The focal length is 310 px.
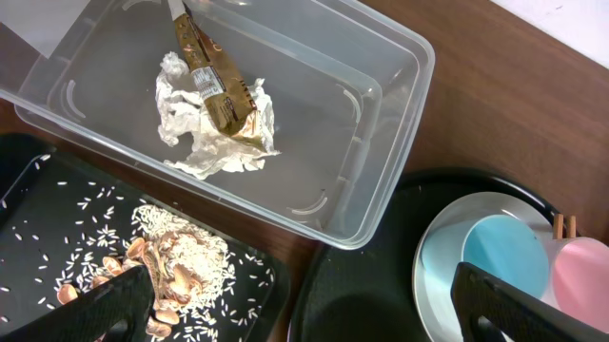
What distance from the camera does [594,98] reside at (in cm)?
41.9

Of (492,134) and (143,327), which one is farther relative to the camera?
(492,134)

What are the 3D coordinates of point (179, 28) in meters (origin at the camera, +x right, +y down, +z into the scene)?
(-0.117, -0.134, 0.284)

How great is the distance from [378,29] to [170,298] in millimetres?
298

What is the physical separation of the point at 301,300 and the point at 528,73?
41.0 cm

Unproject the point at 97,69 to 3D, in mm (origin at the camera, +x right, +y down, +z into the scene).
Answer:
(-207, -101, 304)

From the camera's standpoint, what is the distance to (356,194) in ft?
0.965

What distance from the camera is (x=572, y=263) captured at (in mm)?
270

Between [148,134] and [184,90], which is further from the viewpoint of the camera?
[148,134]

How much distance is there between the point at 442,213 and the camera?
0.330 m

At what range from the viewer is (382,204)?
0.725 feet

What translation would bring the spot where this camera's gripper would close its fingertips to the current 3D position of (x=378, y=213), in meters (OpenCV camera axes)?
(0.052, -0.004, 0.123)

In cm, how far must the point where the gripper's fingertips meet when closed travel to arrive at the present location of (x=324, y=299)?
22.8

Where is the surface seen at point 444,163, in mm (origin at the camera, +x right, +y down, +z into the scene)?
(162, -9, 358)

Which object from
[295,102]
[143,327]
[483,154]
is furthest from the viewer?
[483,154]

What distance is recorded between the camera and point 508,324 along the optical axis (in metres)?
0.070

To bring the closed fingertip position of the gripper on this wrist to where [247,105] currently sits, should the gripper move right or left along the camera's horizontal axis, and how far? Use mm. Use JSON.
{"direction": "left", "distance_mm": 50}

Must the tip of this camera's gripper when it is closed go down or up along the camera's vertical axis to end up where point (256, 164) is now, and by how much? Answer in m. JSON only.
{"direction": "up", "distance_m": 0.040}

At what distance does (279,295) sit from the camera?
11.63 inches

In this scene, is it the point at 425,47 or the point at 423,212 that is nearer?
the point at 425,47

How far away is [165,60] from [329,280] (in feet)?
0.874

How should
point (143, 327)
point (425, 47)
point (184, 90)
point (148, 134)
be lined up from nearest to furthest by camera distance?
point (143, 327), point (425, 47), point (184, 90), point (148, 134)

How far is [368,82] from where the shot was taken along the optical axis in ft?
1.136

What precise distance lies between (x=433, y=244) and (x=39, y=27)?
406 millimetres

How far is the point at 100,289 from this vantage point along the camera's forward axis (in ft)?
0.247

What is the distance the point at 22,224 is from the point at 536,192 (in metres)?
0.540

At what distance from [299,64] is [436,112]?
0.173 metres
